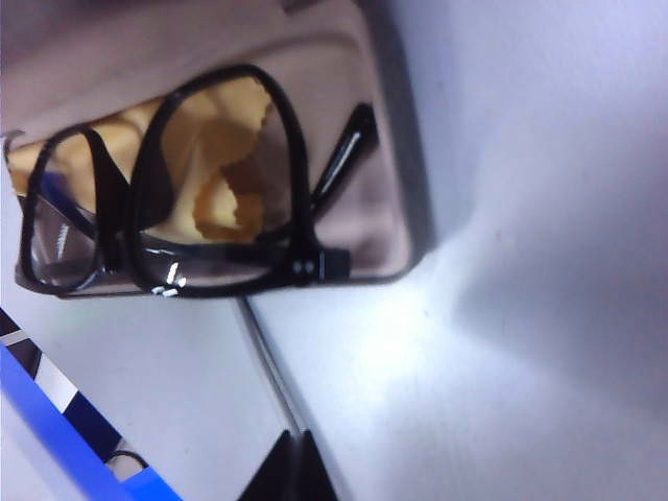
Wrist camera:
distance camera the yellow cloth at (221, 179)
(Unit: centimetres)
~12.1 cm
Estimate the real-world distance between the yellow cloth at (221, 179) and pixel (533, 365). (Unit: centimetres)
~9.0 cm
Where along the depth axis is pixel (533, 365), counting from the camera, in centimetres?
~11.5 cm
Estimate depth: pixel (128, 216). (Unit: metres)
~0.127 m
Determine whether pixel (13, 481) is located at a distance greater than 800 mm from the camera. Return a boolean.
false
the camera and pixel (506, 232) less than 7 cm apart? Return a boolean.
false
